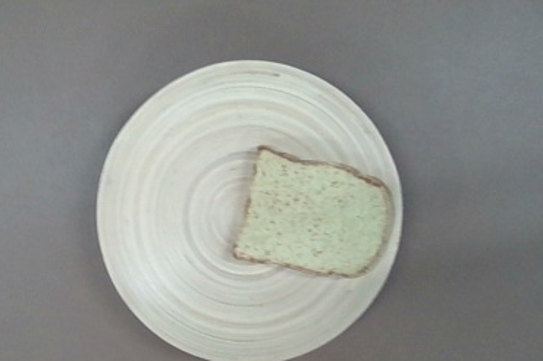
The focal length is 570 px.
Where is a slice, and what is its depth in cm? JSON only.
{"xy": [319, 216], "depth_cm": 56.3}
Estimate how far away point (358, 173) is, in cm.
55.3
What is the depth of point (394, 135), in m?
0.59
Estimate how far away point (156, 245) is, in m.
0.59
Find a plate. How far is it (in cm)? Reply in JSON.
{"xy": [176, 176], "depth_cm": 58.4}
